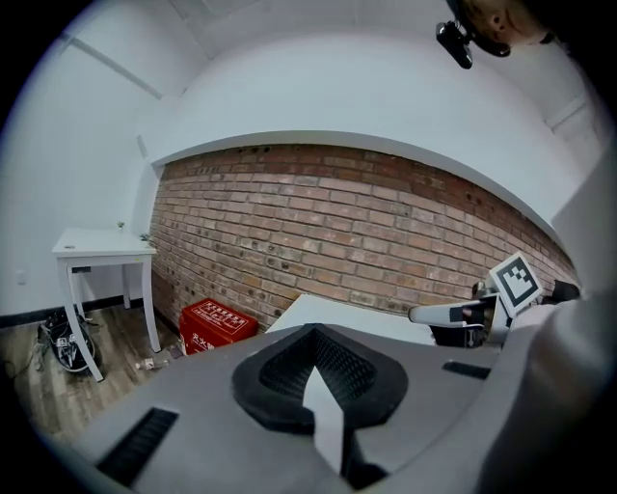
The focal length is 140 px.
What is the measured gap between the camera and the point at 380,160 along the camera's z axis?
0.573 metres

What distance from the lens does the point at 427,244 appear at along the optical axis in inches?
20.86

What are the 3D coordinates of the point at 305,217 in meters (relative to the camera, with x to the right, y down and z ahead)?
(-0.024, -0.139, 0.644)

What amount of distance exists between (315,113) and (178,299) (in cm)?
143.9

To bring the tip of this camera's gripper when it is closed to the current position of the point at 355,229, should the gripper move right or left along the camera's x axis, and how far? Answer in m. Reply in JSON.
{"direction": "right", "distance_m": 0.182}

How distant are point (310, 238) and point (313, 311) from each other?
303 mm

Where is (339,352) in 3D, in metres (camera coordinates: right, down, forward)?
(0.018, 0.063, 0.076)

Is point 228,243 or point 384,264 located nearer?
point 384,264

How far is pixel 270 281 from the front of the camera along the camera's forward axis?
2.209ft

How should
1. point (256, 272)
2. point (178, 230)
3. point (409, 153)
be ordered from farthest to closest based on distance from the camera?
point (178, 230) → point (256, 272) → point (409, 153)

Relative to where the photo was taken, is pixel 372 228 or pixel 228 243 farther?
pixel 228 243

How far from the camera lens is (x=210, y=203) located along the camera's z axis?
770 millimetres

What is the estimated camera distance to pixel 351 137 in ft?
1.620

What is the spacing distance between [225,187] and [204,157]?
0.389m

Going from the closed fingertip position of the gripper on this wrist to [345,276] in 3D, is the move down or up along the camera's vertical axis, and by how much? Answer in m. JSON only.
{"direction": "down", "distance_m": 0.066}

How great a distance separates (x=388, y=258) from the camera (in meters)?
0.567

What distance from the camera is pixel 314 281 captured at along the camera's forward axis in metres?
0.630

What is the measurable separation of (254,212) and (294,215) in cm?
21.5

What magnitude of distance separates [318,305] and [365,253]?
0.945 ft

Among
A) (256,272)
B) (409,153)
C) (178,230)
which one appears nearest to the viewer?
(409,153)

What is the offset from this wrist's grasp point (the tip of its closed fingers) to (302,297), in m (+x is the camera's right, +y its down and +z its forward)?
(-0.042, 0.151, 0.476)

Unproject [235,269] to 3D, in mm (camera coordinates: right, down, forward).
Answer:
(-396, 112, 717)

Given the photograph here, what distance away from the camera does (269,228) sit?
0.680 m

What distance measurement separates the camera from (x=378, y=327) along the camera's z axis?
448mm

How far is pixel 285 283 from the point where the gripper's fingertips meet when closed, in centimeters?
57.1

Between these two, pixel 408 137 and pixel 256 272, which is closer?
pixel 408 137

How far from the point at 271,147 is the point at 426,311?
91.5 centimetres
